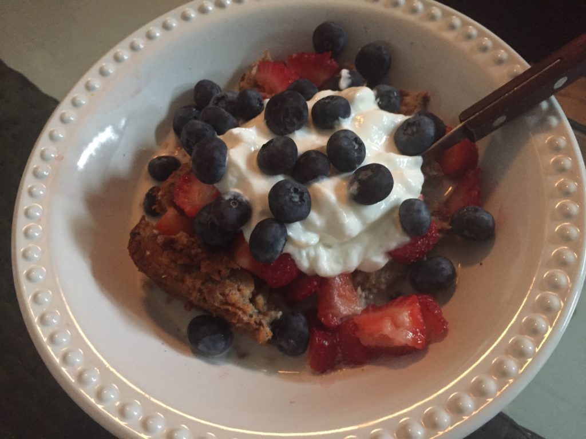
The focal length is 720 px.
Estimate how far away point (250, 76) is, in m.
0.264
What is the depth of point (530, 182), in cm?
21.6
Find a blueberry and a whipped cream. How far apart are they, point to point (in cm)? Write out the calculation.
Blueberry: pixel (432, 274), depth ≈ 21.9 cm
Whipped cream: pixel (330, 199), depth ≈ 21.2 cm
Offset across the image ≈ 3.9 cm
Depth offset = 21.9 − 21.2 = 0.7 cm
Straight-line distance = √(offset across the image² + depth offset²) = √(3.9² + 0.7²) = 4.0 cm
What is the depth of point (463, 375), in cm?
19.2
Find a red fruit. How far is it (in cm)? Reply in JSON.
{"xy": [392, 324], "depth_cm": 21.0}
